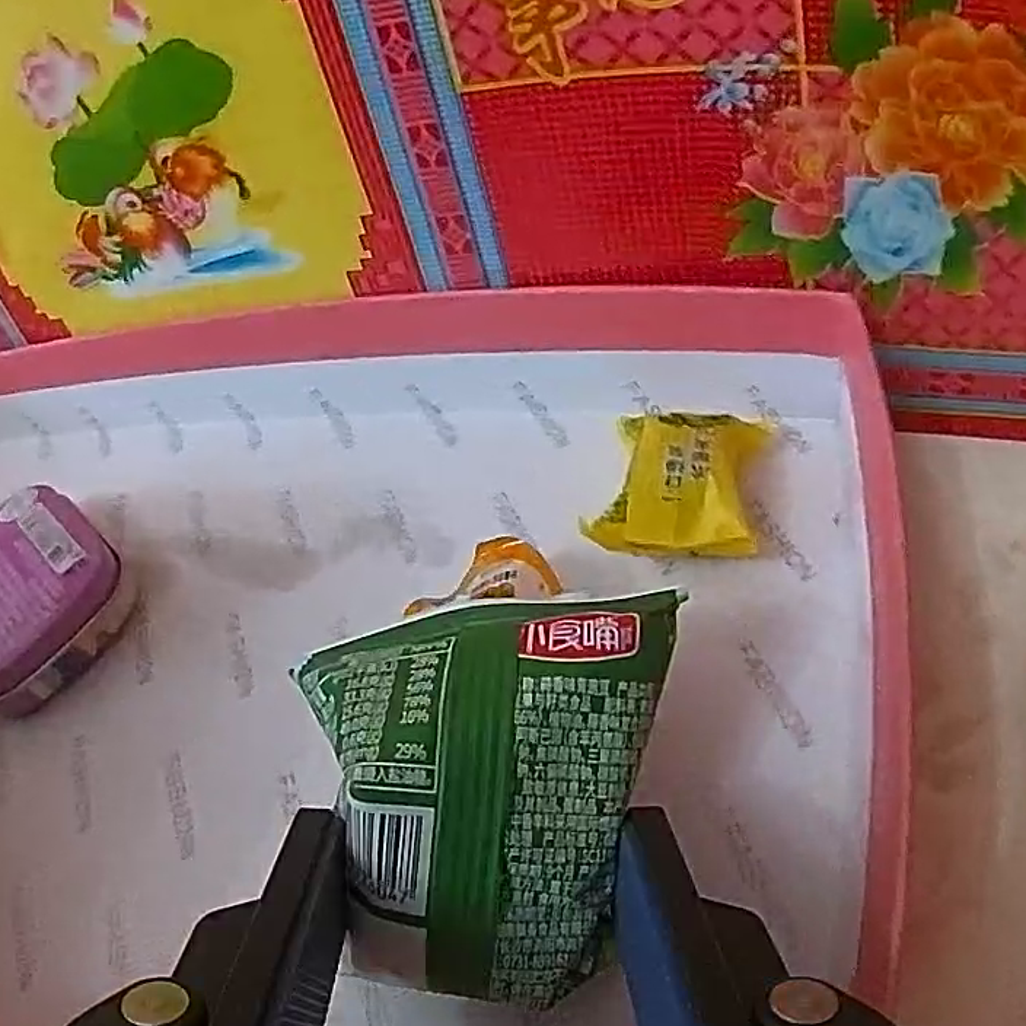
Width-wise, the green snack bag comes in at 3.8 cm.
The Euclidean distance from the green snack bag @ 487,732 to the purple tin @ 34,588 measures 12.3 cm.
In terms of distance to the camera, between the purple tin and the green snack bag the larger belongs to the purple tin.
